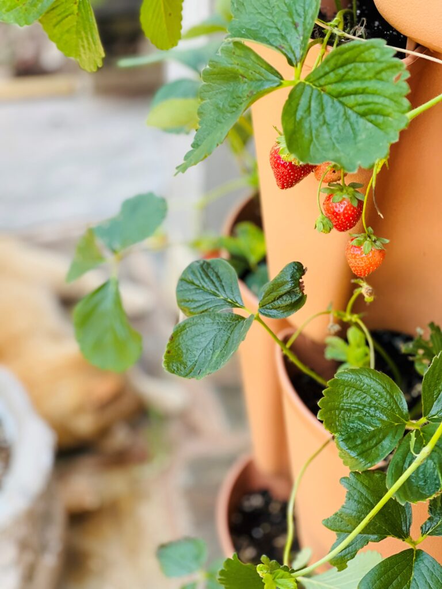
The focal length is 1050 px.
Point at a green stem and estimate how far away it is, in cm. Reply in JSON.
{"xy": [292, 504], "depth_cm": 70.1}
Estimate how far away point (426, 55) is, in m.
0.582
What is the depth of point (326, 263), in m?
0.655
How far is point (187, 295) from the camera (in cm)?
65.2
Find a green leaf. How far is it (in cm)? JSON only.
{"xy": [227, 96], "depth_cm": 55.1}
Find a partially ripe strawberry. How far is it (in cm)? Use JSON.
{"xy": [287, 166], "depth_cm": 59.4}
